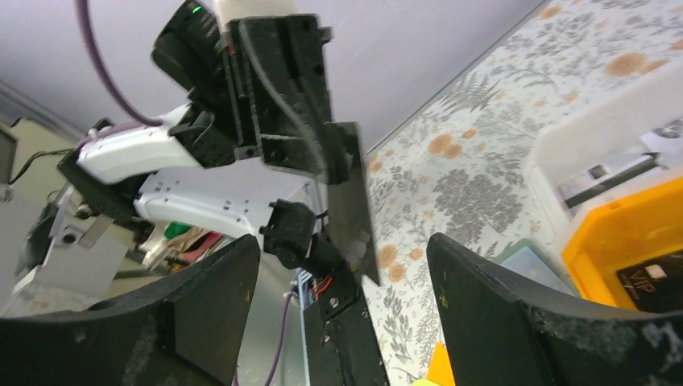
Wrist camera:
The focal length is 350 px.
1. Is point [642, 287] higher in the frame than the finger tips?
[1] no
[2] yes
[1]
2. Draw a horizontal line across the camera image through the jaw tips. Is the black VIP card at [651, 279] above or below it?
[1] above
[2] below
[2]
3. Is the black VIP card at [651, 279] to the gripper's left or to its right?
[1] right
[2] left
[1]
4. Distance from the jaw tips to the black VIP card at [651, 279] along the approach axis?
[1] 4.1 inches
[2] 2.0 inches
[2]
